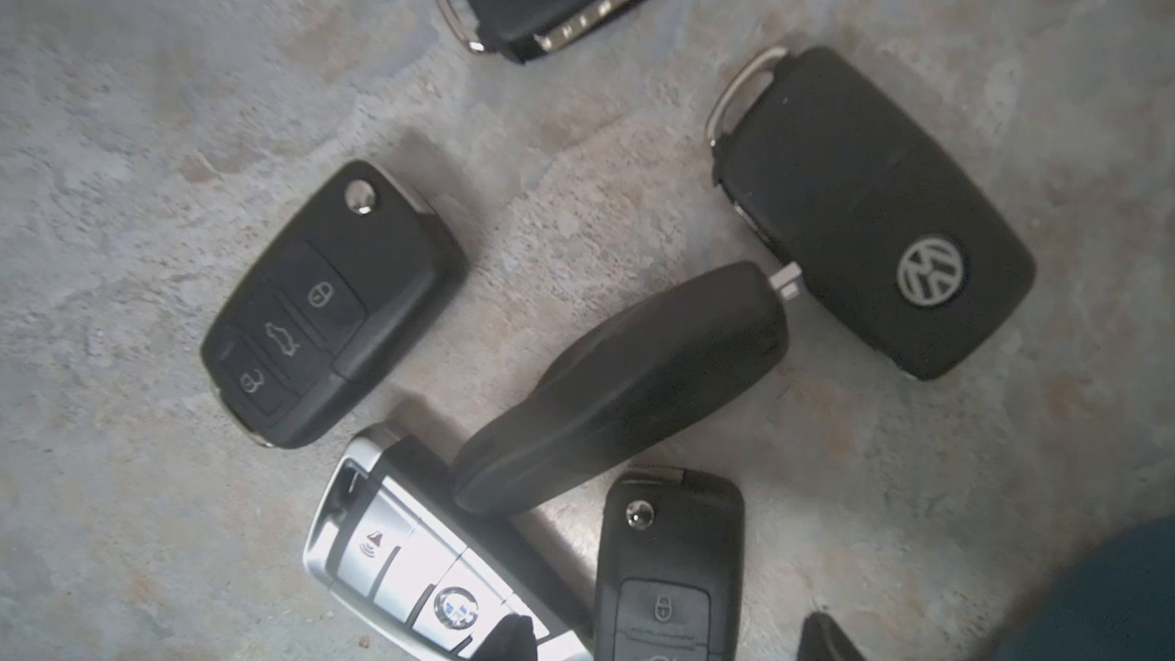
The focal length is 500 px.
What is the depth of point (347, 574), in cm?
12.7
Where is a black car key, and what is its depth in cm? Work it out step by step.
Position in the image: (361, 271)
Endpoints: (232, 416), (422, 202)
Size in pixels = sqrt((422 - 232)^2 + (416 - 202)^2) = 286 px
Physical size ≈ 6.8 cm
Distance = focal length * physical size / size in pixels = 500 * 6.8 / 286 = 11.9 cm
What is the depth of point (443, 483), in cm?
12.6
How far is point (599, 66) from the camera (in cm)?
11.6
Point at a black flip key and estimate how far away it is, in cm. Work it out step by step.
Position in the image: (838, 179)
Endpoints: (739, 74), (986, 337)
Size in pixels = sqrt((986 - 739)^2 + (337 - 74)^2) = 361 px
Physical size ≈ 7.3 cm
Distance = focal length * physical size / size in pixels = 500 * 7.3 / 361 = 10.1 cm
